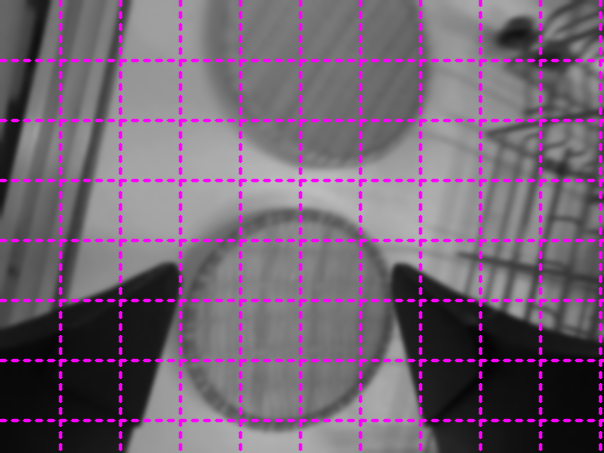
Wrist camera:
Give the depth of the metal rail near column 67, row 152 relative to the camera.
269 millimeters.
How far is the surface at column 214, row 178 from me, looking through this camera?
277 millimeters.
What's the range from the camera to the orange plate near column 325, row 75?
292 millimeters.
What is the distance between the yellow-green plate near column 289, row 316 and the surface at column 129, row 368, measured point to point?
196 millimeters.
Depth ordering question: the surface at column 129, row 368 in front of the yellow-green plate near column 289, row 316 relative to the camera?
Yes.
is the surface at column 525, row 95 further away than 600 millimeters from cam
No.
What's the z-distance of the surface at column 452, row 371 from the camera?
94 millimeters.
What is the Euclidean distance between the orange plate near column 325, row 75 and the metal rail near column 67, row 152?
203 millimeters.
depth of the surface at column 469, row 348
85 millimeters.
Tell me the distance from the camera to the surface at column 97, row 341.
91 millimeters.
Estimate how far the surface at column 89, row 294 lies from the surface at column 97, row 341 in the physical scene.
191 millimeters.
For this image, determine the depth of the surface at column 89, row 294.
254 millimeters.
